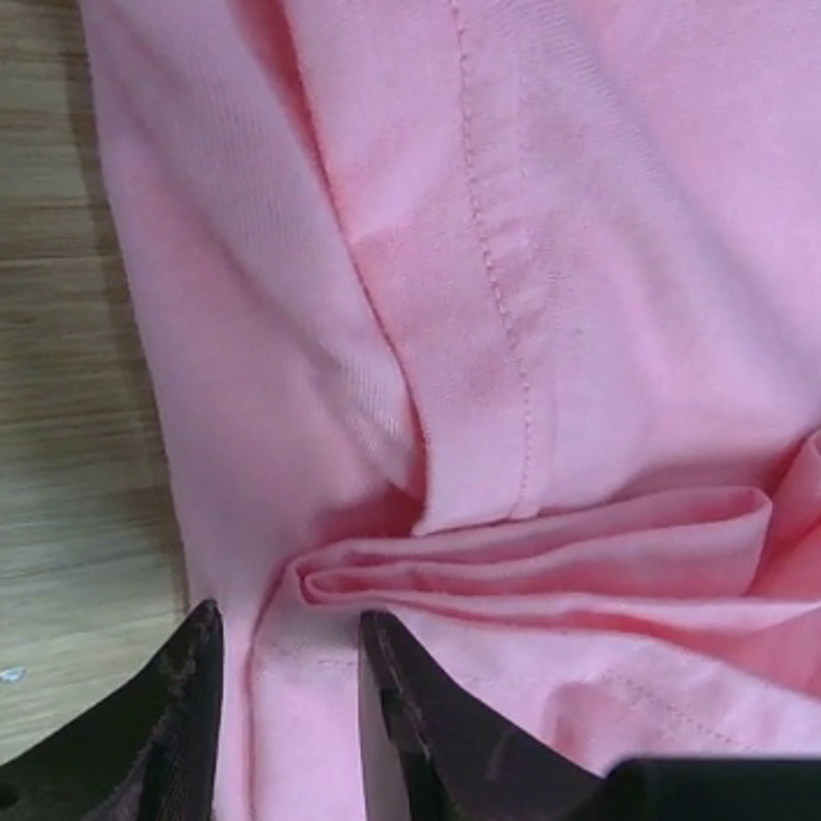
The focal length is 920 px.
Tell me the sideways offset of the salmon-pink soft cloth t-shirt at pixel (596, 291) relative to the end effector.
Right 0.045 m.
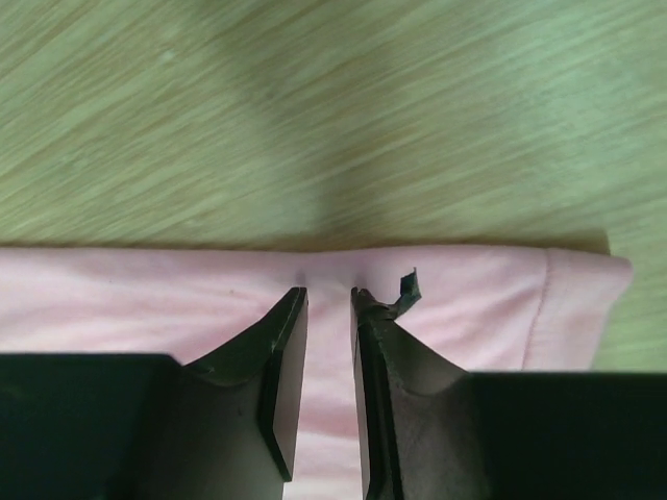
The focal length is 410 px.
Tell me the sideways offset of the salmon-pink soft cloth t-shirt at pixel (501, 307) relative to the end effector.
Right 0.066 m.
